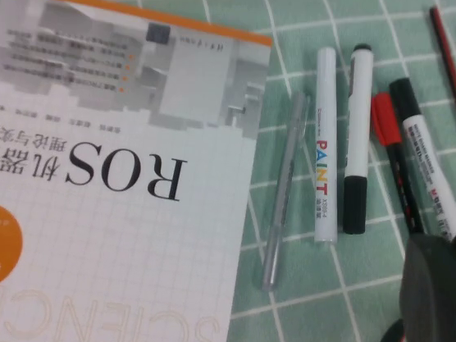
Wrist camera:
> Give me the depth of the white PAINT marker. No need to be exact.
13 inches
